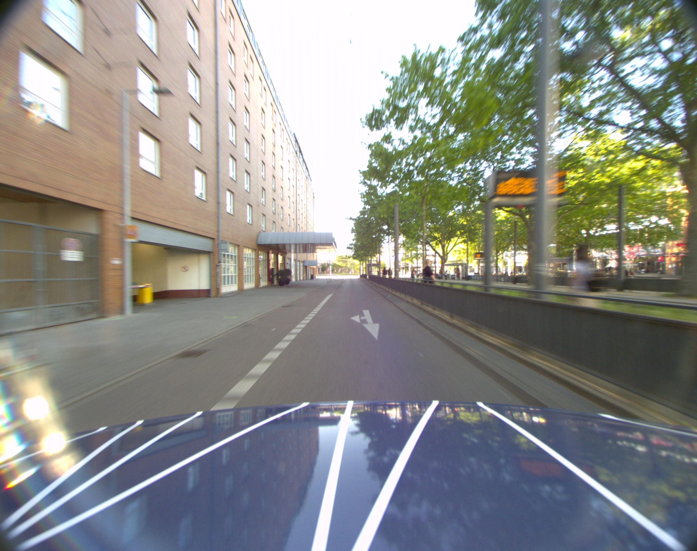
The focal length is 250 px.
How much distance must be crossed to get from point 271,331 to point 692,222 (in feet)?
60.4

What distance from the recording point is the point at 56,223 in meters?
9.12

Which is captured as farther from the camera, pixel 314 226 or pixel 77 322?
pixel 314 226

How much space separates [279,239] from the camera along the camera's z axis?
80.3ft

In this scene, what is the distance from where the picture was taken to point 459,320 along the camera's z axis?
6.02 meters

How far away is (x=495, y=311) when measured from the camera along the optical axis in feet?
14.8

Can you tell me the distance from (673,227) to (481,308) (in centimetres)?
4324

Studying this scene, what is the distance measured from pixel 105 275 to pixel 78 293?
115cm

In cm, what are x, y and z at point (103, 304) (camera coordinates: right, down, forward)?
(-878, 103, 915)

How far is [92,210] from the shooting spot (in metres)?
8.70

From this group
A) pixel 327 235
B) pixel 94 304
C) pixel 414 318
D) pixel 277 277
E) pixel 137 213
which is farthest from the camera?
pixel 277 277

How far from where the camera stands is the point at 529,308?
3597 mm

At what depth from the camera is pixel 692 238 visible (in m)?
10.9

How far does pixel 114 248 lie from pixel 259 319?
19.5 feet

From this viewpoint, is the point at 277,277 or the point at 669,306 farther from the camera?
the point at 277,277

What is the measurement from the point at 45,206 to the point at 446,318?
14.3 m

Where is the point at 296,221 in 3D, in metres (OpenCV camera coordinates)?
(-8.86, -9.24, 43.39)

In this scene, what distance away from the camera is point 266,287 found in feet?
87.8

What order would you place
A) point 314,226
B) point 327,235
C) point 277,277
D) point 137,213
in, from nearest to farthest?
point 137,213
point 327,235
point 277,277
point 314,226

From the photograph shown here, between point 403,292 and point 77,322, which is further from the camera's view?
point 403,292

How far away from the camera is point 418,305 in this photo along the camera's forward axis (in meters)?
9.88

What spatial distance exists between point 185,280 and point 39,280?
8840 millimetres

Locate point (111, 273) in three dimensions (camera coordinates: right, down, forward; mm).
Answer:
(-8712, -81, 9391)
